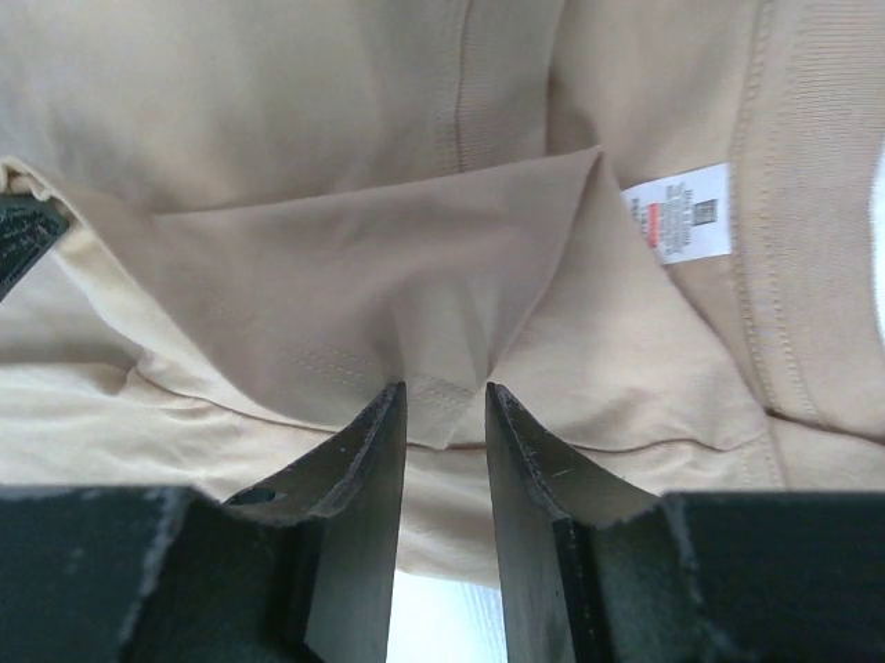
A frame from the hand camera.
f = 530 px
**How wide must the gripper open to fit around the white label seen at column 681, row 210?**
0.02 m

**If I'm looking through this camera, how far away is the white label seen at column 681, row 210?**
0.14 m

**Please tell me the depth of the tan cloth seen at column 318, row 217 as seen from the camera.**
0.17 m

